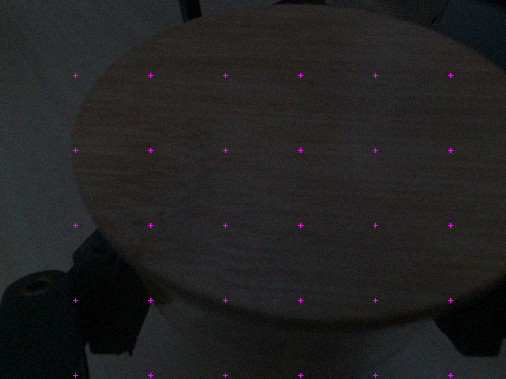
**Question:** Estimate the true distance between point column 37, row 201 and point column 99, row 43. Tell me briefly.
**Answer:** Best guess: 14.1 centimetres.

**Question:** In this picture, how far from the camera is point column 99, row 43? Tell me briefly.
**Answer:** Roughly 25.0 centimetres.

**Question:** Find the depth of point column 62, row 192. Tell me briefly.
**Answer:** About 17.0 centimetres.

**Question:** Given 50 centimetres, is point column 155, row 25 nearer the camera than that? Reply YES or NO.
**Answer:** YES

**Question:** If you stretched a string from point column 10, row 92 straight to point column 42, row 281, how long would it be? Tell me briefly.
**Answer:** Best guess: 21.0 centimetres.

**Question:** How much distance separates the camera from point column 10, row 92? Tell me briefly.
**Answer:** Roughly 22.0 centimetres from the viewpoint.

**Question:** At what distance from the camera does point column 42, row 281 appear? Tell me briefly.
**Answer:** Maybe 6.5 centimetres.

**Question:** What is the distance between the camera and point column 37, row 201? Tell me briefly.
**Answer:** Roughly 16.7 centimetres.

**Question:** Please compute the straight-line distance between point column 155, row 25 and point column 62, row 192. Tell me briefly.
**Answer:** Estimated: 15.8 centimetres.

